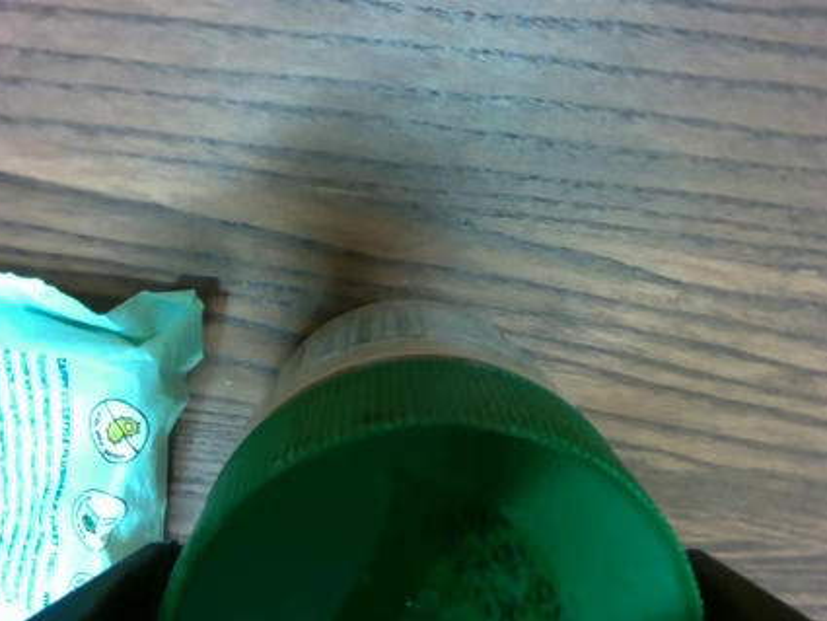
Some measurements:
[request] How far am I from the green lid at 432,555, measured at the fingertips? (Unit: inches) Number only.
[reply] 1.1
